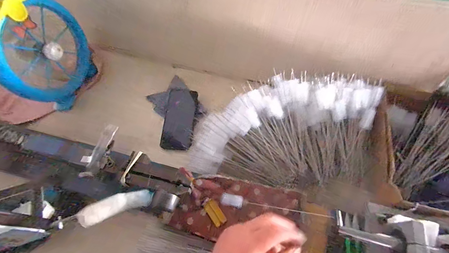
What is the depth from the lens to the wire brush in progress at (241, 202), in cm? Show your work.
Opposite edges: (221, 194), (332, 218)
Actual size across the view: about 21.3 cm
Apparent size = sqrt((332 - 221)^2 + (218 - 194)^2) = 114 px
Focal length: about 220 px
Distance from the camera = focal length * actual size / apparent size = 220 * 21.3 / 114 = 41.1 cm
